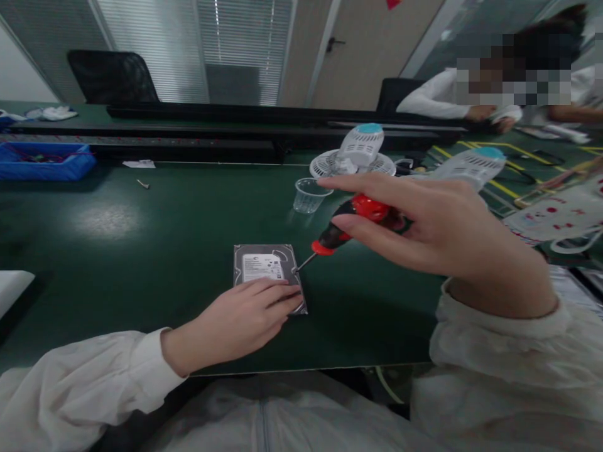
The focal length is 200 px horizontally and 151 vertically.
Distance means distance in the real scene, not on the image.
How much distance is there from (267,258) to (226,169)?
39.9cm

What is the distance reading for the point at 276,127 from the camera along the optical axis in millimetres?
664

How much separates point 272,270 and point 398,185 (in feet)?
0.746

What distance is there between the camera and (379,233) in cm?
14.9

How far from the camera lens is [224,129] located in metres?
0.587

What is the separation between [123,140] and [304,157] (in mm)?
509

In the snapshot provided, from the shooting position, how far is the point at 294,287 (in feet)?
0.885

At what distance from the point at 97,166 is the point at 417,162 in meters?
0.919

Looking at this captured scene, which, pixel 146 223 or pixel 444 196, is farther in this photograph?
pixel 146 223

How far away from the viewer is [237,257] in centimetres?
30.3

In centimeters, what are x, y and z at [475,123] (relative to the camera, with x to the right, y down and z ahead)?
(73.3, -59.1, 111.1)

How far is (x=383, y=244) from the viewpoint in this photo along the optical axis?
15.0 cm

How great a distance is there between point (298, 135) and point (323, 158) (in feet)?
0.461

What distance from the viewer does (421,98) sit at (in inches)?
41.57

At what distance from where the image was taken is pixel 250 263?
300 millimetres

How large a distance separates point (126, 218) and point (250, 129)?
19.55 inches

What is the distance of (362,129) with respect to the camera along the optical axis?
0.492 metres

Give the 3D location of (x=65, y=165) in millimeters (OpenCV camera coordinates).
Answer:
(-516, -182, 340)

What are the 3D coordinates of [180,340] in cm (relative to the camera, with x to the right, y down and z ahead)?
(-12.1, 15.6, 17.1)
